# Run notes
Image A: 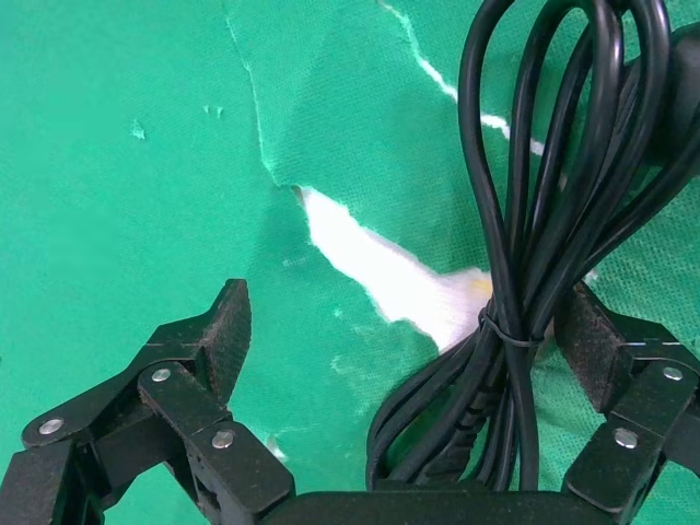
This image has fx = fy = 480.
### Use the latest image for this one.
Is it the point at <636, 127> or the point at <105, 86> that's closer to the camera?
point at <636, 127>

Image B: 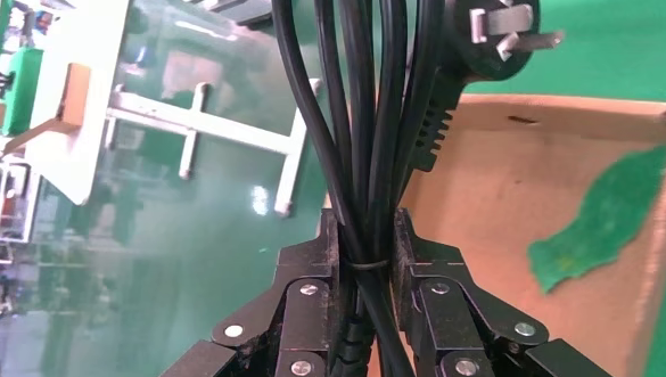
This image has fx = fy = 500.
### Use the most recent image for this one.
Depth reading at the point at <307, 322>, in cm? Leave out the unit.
10.6

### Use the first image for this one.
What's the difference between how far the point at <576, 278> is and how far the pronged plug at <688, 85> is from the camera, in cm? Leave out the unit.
2.9

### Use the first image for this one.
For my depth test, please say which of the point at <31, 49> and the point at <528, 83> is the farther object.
point at <31, 49>

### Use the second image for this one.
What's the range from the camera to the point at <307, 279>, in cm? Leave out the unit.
12.4

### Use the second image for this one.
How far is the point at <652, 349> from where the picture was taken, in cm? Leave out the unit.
24.3

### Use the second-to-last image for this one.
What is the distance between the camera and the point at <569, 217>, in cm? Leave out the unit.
11.5

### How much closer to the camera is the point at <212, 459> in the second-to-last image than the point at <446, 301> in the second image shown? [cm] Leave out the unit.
3.0

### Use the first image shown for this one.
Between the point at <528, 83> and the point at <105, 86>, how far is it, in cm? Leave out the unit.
16.6

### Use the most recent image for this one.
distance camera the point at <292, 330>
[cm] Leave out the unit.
10.3

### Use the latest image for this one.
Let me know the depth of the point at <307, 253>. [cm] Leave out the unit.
13.9

